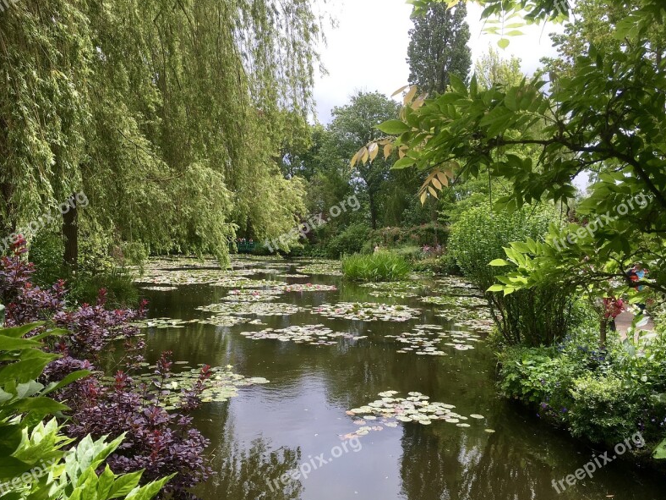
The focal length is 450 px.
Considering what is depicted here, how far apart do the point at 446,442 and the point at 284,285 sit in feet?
32.2

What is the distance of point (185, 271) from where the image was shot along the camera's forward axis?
17.1 meters

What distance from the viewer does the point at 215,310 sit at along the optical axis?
8910 mm

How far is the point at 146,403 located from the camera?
13.1ft

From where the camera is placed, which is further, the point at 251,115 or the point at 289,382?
the point at 251,115

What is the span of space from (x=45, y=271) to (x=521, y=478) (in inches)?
255

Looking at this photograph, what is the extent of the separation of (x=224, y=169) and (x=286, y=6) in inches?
83.7

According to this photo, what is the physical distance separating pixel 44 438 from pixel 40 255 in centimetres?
647

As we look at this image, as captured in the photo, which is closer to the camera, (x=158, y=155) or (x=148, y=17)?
(x=148, y=17)

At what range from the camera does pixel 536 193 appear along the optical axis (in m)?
1.11

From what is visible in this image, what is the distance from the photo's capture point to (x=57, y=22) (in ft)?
10.0

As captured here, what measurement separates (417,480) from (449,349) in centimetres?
335

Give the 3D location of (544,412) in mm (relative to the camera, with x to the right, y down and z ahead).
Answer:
(1902, 1458, 4035)

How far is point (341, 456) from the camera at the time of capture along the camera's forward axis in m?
3.44

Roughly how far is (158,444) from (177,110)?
4.45 meters

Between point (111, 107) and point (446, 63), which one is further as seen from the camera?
point (446, 63)

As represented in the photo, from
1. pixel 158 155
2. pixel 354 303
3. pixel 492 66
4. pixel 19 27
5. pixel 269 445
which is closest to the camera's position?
pixel 19 27

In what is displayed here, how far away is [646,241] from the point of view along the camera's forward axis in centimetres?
141

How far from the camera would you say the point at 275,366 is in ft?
17.9

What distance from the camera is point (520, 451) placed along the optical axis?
11.6 feet

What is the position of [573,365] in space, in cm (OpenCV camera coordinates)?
(207, 99, 387)

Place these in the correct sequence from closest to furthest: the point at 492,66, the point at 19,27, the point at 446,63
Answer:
1. the point at 19,27
2. the point at 492,66
3. the point at 446,63

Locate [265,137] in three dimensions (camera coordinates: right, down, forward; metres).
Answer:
(-0.98, -1.63, 6.54)
